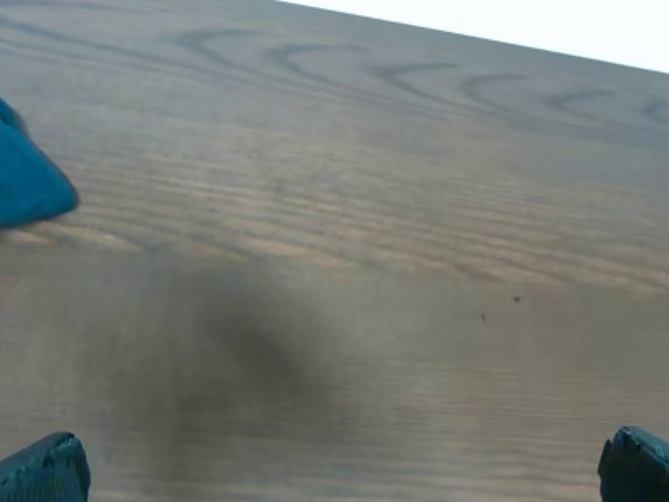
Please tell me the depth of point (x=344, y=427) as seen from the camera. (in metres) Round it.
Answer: 0.35 metres.
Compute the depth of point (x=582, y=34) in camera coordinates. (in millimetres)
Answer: About 659 millimetres from the camera.
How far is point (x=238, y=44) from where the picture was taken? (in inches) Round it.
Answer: Point (x=238, y=44) sits about 22 inches away.
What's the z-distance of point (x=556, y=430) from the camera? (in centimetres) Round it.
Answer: Approximately 37 centimetres.
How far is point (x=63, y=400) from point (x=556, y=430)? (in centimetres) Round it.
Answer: I get 32 centimetres.
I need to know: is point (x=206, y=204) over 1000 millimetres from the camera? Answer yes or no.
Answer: no
